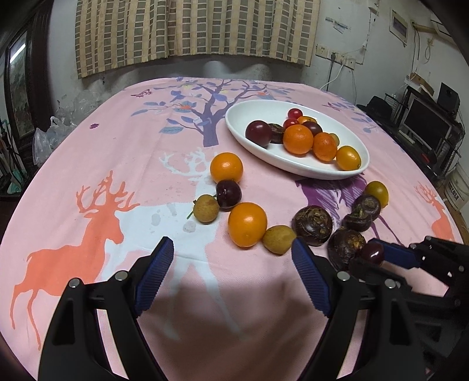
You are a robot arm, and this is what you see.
**The dark brown round fruit at (311, 222) is not as close as the dark plum at (228, 191) to which side edge of the photo, right or left?
a) right
b) left**
b) left

**If a robot sorting these two by position mixed up its rule and ordered them left-to-right instead of right-to-left, which comes first, the dark plum at (228, 191) or the dark brown round fruit at (311, 222)?
a) the dark plum
b) the dark brown round fruit**
a) the dark plum

